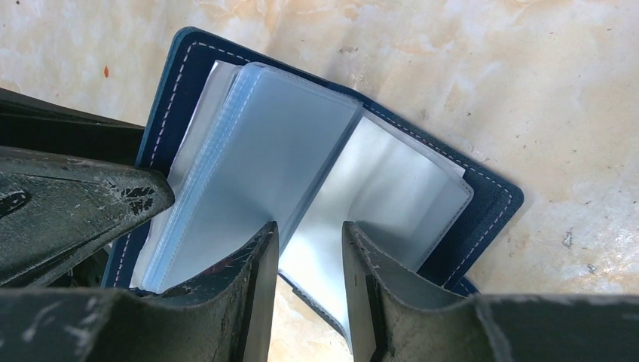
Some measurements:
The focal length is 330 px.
Looking through the camera, the surface at 172,84 is about 10.3 cm away.
Of the surface at 400,55 and the surface at 614,121, the more remote from the camera is the surface at 400,55.
The estimated depth of the surface at 121,59 from the camera is 22.6 cm.
